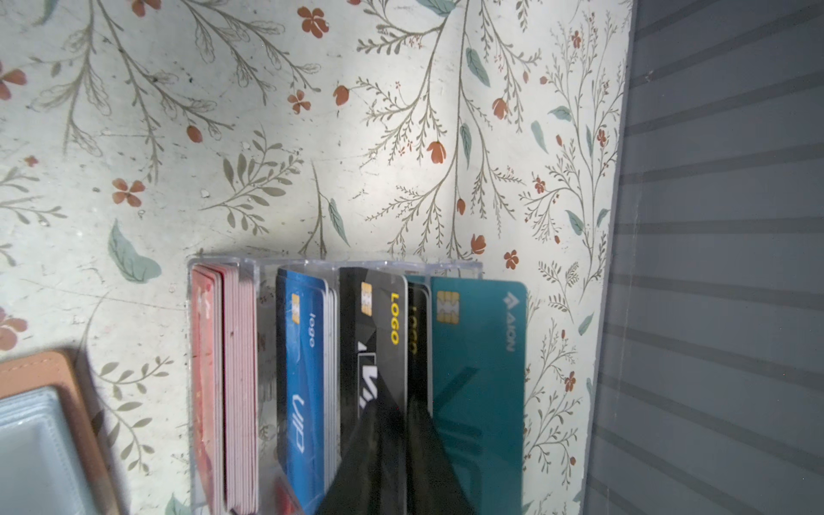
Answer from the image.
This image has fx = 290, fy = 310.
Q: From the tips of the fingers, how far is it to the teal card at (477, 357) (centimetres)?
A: 3.5
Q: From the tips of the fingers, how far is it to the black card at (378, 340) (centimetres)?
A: 2.3
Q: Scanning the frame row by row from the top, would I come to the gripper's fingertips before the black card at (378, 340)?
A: no
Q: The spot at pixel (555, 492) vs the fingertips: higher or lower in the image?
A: lower
